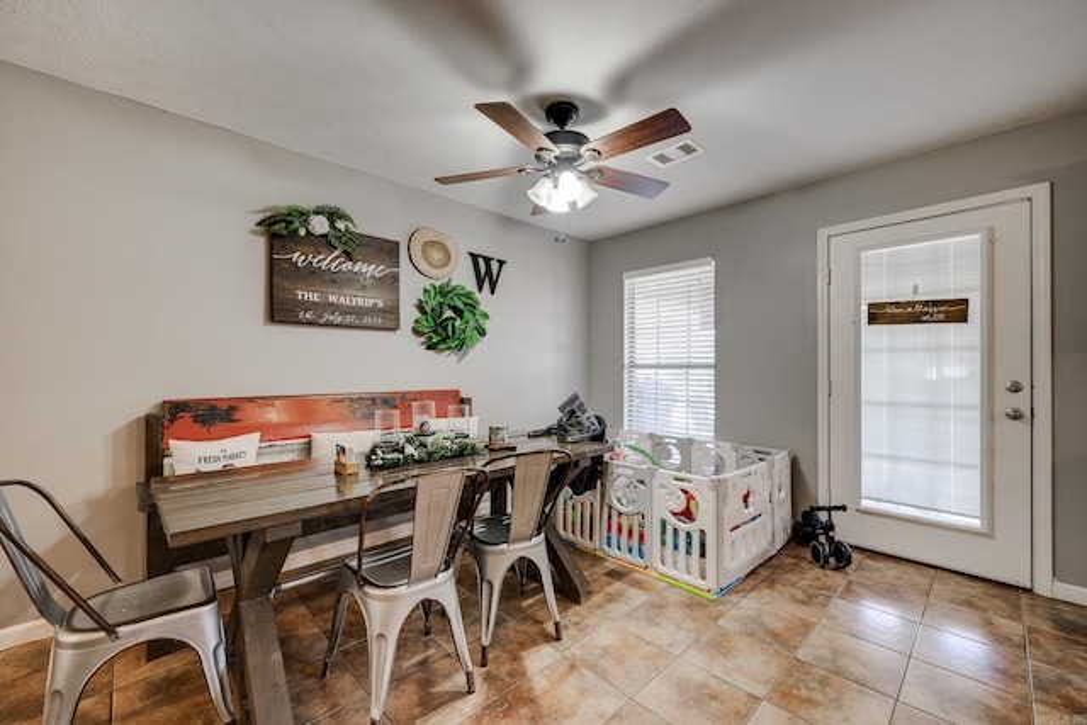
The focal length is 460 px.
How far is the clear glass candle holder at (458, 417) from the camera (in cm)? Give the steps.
Endpoints: (460, 402), (460, 436)
Physical span ≈ 22.1 cm
Span in the image = 436 − 402 = 34 px
Depth = focal length × physical span / span in the image = 460 × 22.1 / 34 = 299.0 cm
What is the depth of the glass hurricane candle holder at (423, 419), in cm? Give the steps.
Endpoints: (423, 400), (423, 435)
Physical span ≈ 18.6 cm
Span in the image = 435 − 400 = 35 px
Depth = focal length × physical span / span in the image = 460 × 18.6 / 35 = 244.5 cm
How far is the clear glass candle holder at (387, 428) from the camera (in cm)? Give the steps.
Endpoints: (388, 408), (388, 448)
Physical span ≈ 20.3 cm
Span in the image = 448 − 408 = 40 px
Depth = focal length × physical span / span in the image = 460 × 20.3 / 40 = 233.4 cm
